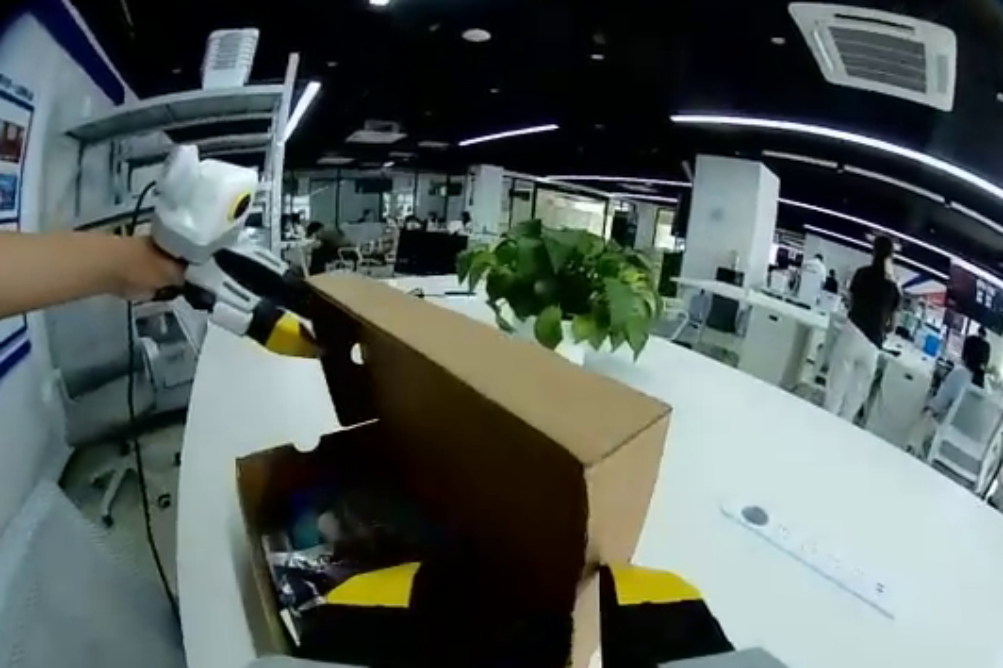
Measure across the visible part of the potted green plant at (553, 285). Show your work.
True span ≈ 37.0 cm
Opposite edges: (460, 254), (653, 318)
Span in pixels = √((653 - 460)² + (318 - 254)²) = 203 px
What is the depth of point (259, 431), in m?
0.50
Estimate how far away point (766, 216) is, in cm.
439.7
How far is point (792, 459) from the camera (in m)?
0.54
